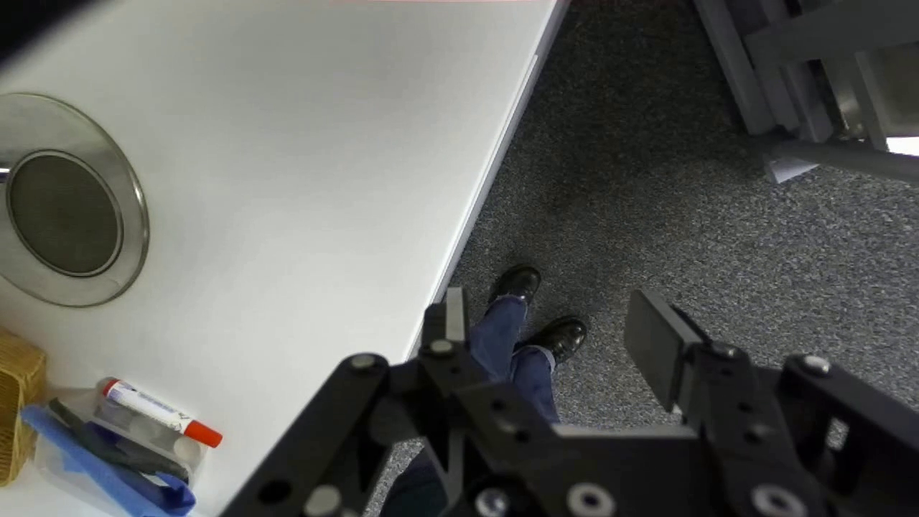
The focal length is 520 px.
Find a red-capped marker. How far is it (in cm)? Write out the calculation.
Location: (119, 392)
Opposite edges: (104, 384), (221, 440)
Span in pixels = √((221 - 104)² + (440 - 384)²) = 130 px
Actual span ≈ 13.8 cm
Depth = focal length · actual span / span in pixels = 520 · 13.8 / 130 = 55.2 cm
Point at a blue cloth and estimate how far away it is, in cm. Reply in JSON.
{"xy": [113, 480], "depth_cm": 50.1}
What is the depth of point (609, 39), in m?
1.274
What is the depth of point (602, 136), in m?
1.345
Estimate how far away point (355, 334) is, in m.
0.516
